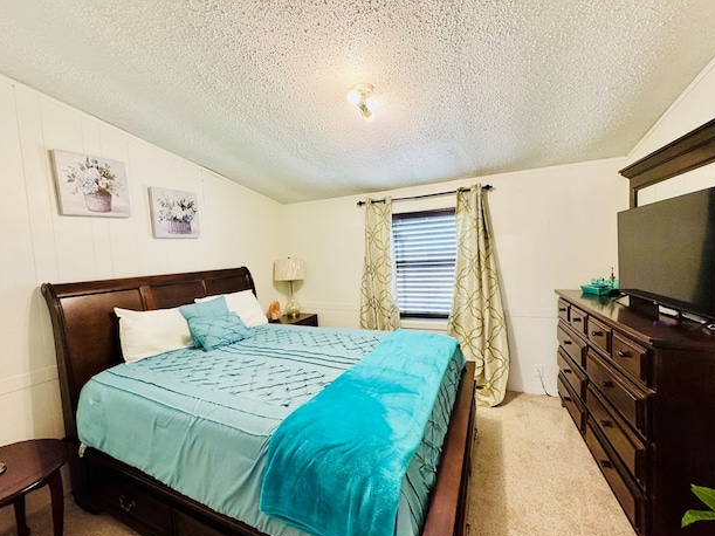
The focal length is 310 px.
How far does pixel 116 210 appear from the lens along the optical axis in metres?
2.38

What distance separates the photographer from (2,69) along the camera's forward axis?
182 centimetres

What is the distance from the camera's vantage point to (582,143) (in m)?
2.49

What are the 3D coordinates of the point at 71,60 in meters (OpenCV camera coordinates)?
(-1.65, -1.20, 1.77)

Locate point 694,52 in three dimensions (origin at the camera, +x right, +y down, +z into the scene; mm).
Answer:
(1646, -1055, 1543)

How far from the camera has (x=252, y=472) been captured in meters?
1.18

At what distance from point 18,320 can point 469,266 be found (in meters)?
3.44

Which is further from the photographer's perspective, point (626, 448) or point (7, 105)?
point (7, 105)

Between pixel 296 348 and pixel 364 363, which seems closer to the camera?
pixel 364 363

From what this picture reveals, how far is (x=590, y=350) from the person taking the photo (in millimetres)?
2017

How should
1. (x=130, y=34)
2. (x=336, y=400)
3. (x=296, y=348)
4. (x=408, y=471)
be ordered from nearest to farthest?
(x=408, y=471)
(x=336, y=400)
(x=130, y=34)
(x=296, y=348)

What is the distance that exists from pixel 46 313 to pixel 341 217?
276cm

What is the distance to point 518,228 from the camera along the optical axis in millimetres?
3042

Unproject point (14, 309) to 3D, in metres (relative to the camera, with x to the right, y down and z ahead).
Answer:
(-2.10, 0.25, 1.86)

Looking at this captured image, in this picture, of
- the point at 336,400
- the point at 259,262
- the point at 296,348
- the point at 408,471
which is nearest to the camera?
the point at 408,471

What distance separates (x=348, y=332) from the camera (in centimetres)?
257

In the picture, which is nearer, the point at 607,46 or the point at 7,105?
the point at 607,46

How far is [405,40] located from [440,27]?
175 millimetres

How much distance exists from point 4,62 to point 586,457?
4.38 metres

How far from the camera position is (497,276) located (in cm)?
310

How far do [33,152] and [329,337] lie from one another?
2.33 metres

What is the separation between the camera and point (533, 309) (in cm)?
303

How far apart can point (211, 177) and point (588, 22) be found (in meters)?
3.14
